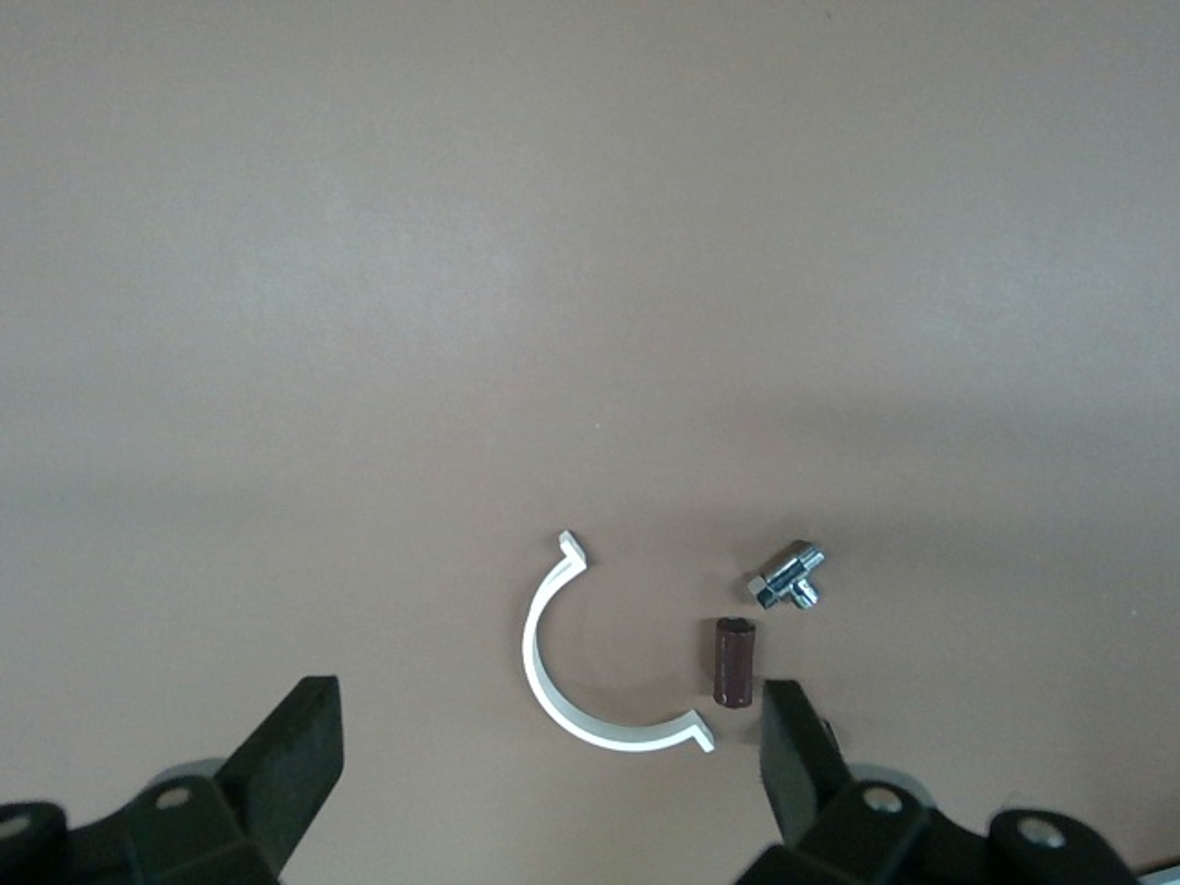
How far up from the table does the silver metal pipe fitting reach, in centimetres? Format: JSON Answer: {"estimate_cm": 1.9}
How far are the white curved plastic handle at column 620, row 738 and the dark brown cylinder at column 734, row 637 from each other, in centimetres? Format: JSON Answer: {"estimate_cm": 12.2}
